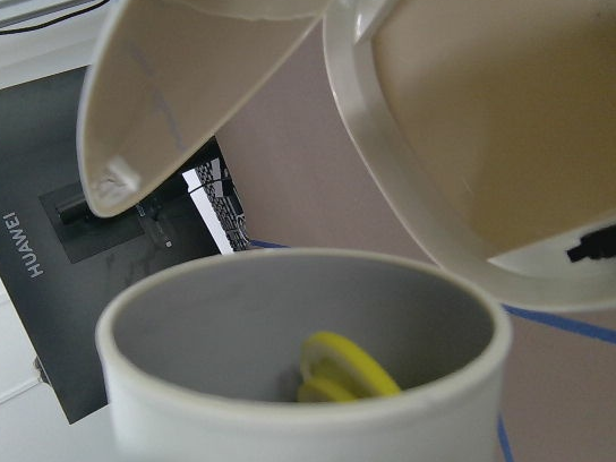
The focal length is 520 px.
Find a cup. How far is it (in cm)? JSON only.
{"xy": [200, 341], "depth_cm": 14.4}
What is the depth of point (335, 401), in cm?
12.0
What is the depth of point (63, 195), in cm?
82.1
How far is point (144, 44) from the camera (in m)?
0.10
